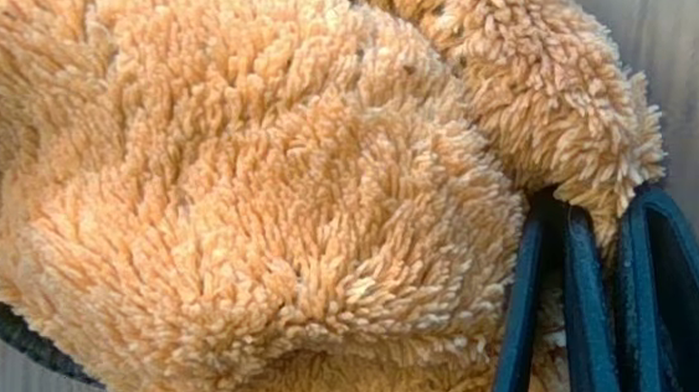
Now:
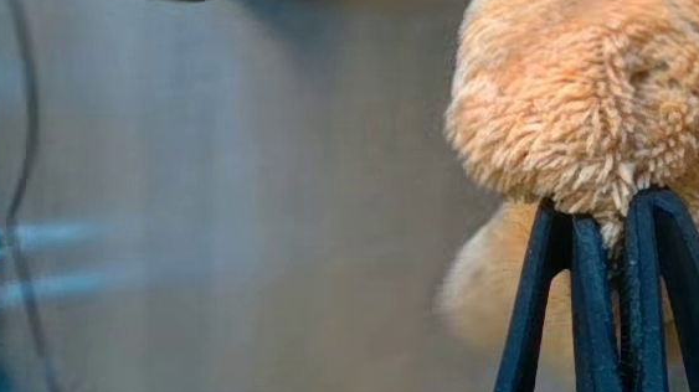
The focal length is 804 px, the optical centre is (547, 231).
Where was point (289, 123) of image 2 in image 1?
out of view
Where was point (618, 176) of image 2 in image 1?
moved
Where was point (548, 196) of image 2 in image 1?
moved
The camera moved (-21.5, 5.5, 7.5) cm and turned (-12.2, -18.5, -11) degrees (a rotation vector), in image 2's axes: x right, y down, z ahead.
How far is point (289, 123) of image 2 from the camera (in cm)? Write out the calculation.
Match in image 1: out of view, so can't triangulate
Estimated depth: about 41.1 cm
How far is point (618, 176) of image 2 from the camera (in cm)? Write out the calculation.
Match in image 1: it moved, so can't triangulate
Estimated depth: about 12.0 cm
